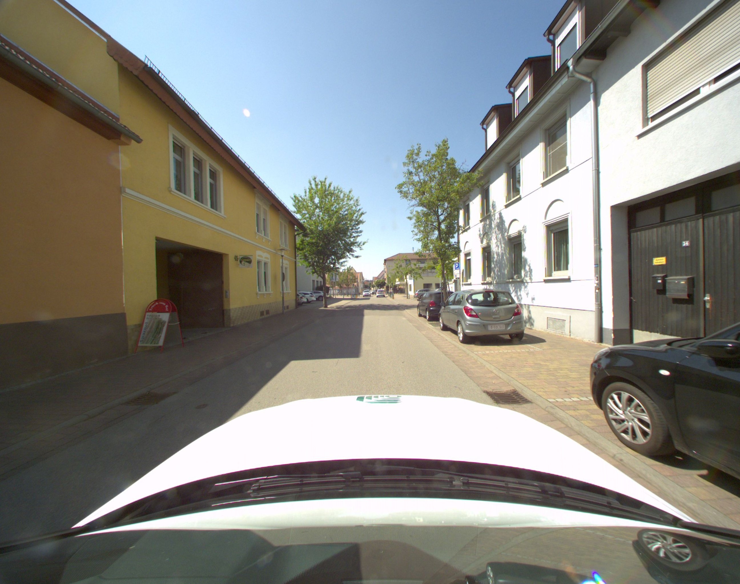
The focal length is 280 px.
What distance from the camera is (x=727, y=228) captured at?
4.83m

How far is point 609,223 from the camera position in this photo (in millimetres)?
6724

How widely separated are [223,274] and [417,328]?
906 cm

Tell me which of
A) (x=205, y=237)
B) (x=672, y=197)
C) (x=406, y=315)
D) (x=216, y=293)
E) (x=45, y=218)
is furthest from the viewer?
(x=406, y=315)

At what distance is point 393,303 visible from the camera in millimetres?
28314

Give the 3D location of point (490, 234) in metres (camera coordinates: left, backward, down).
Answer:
(-5.43, -13.05, -2.59)

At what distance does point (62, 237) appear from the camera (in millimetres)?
5612

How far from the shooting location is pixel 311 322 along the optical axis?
1550cm

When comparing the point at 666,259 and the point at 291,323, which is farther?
the point at 291,323

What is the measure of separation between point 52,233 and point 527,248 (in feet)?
42.0

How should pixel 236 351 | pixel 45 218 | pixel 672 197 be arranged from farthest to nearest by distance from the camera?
1. pixel 236 351
2. pixel 672 197
3. pixel 45 218

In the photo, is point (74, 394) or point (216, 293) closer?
point (74, 394)

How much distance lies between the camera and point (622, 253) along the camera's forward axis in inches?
264

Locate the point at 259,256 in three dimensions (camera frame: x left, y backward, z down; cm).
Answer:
(677, -1623, -196)

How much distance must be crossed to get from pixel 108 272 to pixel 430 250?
407 inches

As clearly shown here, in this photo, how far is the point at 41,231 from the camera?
207 inches

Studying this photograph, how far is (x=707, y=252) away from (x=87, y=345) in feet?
41.1

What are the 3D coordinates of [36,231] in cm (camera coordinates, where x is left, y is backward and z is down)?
(632, -516, -109)

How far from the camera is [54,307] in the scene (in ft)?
17.8

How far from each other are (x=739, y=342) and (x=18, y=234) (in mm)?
9461

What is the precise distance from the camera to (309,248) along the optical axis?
24302 millimetres

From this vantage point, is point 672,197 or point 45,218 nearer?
point 45,218

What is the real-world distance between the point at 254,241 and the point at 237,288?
3.47 m
